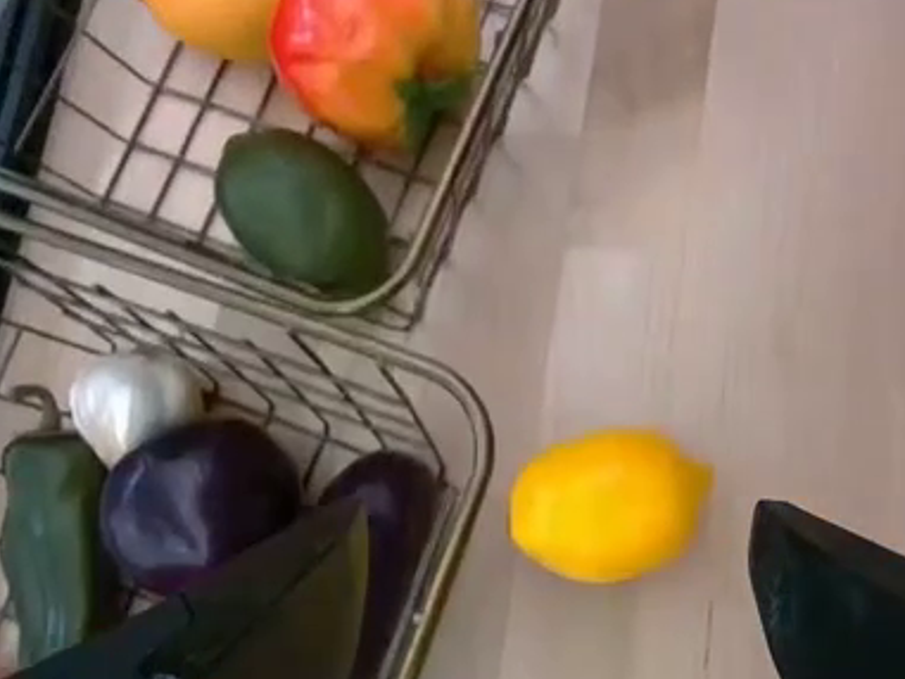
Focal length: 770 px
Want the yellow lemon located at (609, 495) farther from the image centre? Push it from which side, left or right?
left

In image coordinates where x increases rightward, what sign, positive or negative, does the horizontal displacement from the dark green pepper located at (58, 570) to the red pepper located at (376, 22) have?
positive

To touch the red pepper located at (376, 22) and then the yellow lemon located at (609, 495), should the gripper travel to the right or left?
right

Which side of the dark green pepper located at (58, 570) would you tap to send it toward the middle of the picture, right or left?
left

